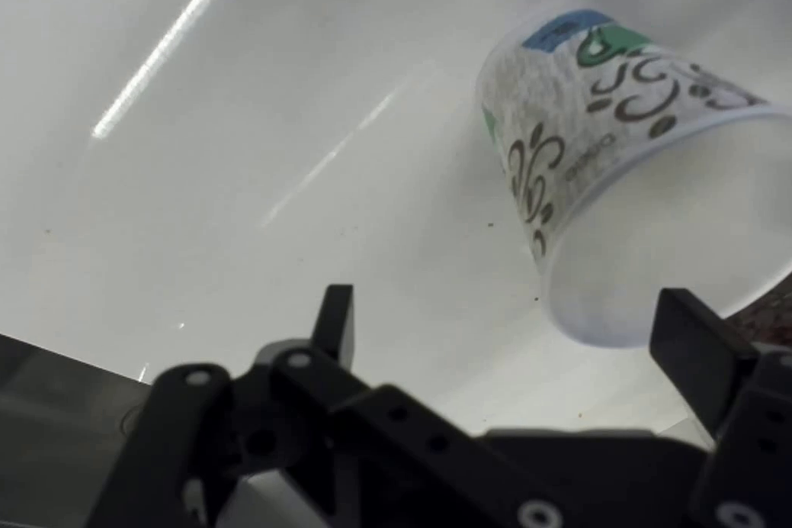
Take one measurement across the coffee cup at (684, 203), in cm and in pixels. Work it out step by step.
Actual span ≈ 9.8 cm
Endpoints: (626, 27), (722, 314)
Apparent span = √((722 - 626)² + (314 - 27)²) = 303 px
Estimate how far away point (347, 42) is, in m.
0.217
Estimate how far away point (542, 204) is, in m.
0.161
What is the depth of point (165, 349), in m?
0.315
